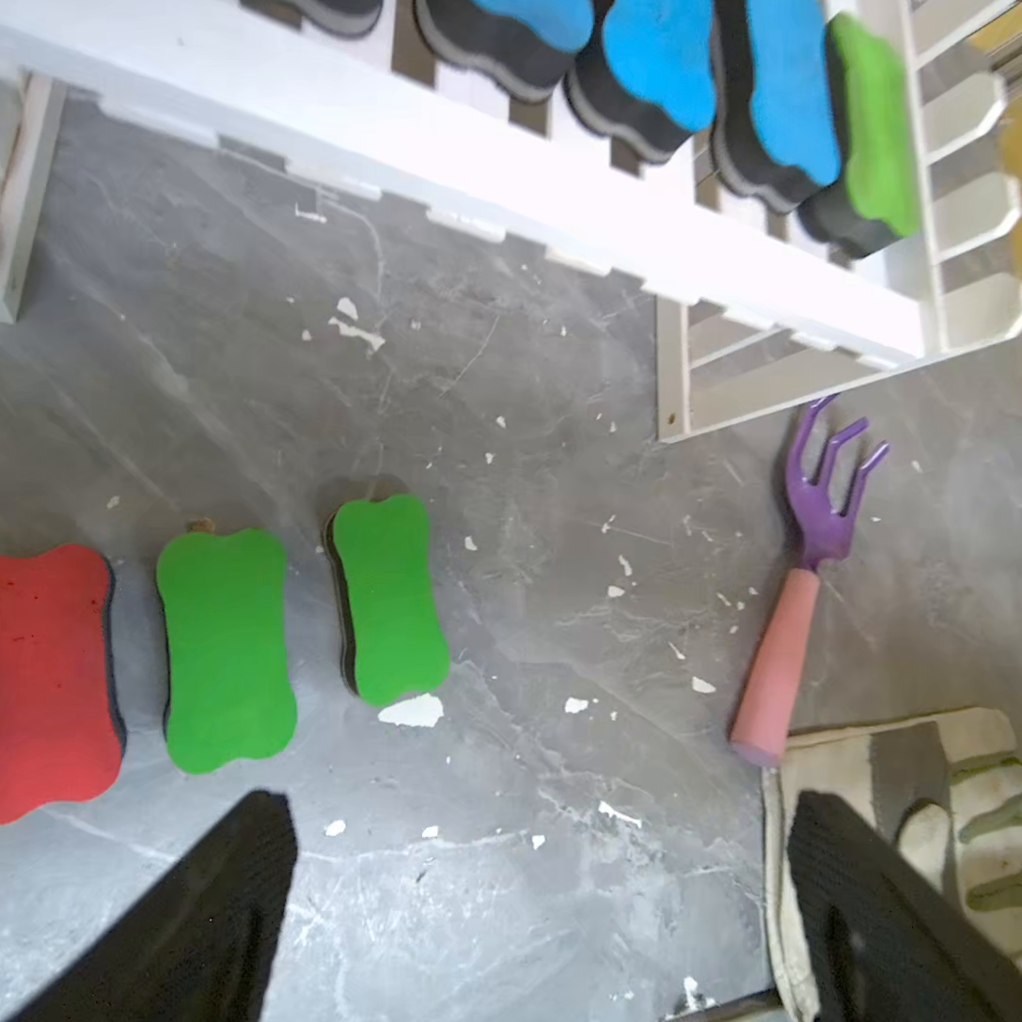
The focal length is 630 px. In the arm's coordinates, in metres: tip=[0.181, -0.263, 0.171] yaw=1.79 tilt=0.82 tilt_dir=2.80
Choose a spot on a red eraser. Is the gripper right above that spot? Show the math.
Red eraser: pixel (29, 608)
Where the gripper would land: (311, 698)
Offset right in the picture ~ -0.086 m
Offset up in the picture ~ 0.032 m
Picture right, in the arm's axes = (cos(yaw), sin(yaw)) = (cos(1.79), sin(1.79)) = (-0.217, 0.976)
Picture up, in the arm's axes = (-sin(yaw), cos(yaw)) = (-0.976, -0.217)
Move = offset right * picture right + offset up * picture up = -0.086 * (-0.217, 0.976) + 0.032 * (-0.976, -0.217) = (-0.013, -0.091) m
Target = tip + move = (0.181, -0.263) + (-0.013, -0.091) = (0.168, -0.354) m
Distance to move = sqrt((-0.013)**2 + (-0.091)**2) = 0.092 m
Lined up (within 0.02 m)? 0.092 >= 0.02, so no
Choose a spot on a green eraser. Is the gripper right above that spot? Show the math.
Green eraser: pixel (229, 717)
Where the gripper would land: (311, 698)
Offset right in the picture ~ -0.029 m
Offset up in the picture ~ -0.002 m
Picture right, in the arm's axes = (cos(yaw), sin(yaw)) = (cos(1.79), sin(1.79)) = (-0.217, 0.976)
Picture up, in the arm's axes = (-sin(yaw), cos(yaw)) = (-0.976, -0.217)
Move = offset right * picture right + offset up * picture up = -0.029 * (-0.217, 0.976) + (-0.002) * (-0.976, -0.217) = (0.008, -0.028) m
Target = tip + move = (0.181, -0.263) + (0.008, -0.028) = (0.189, -0.291) m
Distance to move = sqrt(0.008**2 + (-0.028)**2) = 0.029 m
Lined up (within 0.02 m)? 0.029 >= 0.02, so no
